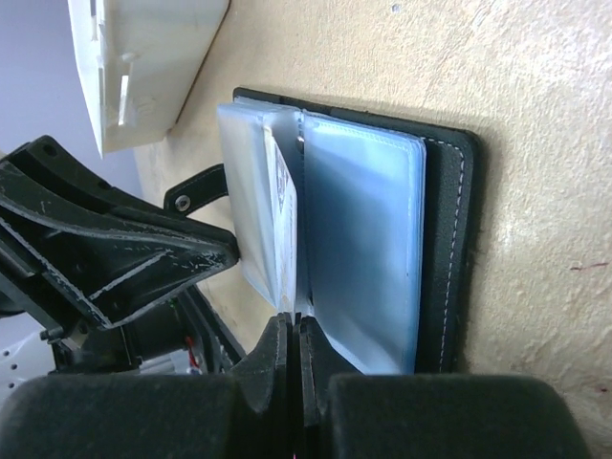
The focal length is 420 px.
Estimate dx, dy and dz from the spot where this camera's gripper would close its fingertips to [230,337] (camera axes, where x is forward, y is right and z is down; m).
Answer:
(0.233, -0.066, 0.071)

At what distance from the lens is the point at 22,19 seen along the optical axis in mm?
575

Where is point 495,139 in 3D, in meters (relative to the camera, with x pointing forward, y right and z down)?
(0.096, 0.044, -0.021)

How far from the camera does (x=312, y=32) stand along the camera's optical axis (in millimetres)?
151

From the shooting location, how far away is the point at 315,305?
0.589 ft

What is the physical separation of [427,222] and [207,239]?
0.453 feet

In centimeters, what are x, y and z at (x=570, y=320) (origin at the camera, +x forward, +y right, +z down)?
(8.9, 5.7, 2.0)

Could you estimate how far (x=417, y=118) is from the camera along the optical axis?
0.116m

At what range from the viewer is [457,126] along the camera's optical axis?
10.4 cm

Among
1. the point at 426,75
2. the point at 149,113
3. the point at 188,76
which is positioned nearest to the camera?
the point at 426,75

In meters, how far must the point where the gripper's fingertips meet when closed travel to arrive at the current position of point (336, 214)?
0.036

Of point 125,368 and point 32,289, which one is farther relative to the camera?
point 125,368

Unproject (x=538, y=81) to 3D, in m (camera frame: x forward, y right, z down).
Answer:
(0.084, 0.047, -0.030)

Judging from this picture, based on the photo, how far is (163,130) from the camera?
364mm

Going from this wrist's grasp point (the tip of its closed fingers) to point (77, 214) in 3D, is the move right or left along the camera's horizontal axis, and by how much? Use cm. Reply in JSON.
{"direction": "left", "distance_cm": 11.0}

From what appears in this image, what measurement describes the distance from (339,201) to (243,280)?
0.170 meters

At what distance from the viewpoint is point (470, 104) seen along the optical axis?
99 millimetres

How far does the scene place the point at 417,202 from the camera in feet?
0.365

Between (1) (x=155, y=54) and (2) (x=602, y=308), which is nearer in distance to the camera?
(2) (x=602, y=308)

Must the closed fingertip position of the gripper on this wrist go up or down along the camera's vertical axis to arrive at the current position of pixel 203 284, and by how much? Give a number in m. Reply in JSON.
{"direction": "down", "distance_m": 0.029}

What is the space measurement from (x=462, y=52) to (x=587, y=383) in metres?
0.080

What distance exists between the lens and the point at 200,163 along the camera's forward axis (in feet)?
1.072

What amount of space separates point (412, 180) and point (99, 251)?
0.583 feet

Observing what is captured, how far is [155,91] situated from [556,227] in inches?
10.05

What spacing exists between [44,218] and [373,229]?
0.524ft

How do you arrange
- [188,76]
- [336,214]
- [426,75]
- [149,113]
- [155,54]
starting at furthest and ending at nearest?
[149,113], [188,76], [155,54], [336,214], [426,75]

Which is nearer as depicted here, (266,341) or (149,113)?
(266,341)
